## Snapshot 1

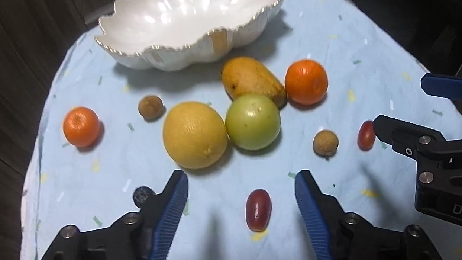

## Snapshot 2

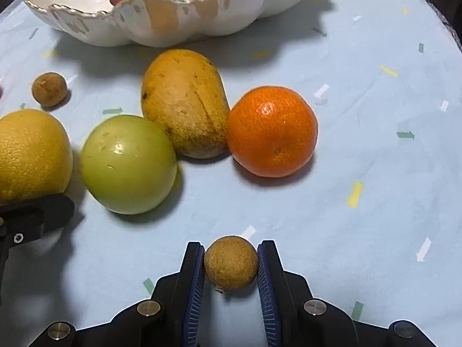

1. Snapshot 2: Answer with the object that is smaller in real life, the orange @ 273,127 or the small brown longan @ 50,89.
small brown longan
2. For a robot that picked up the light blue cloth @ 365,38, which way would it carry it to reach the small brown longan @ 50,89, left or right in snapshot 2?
left
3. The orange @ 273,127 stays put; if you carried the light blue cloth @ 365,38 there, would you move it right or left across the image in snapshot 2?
left
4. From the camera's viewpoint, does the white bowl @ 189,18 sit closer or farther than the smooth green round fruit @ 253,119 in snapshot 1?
farther
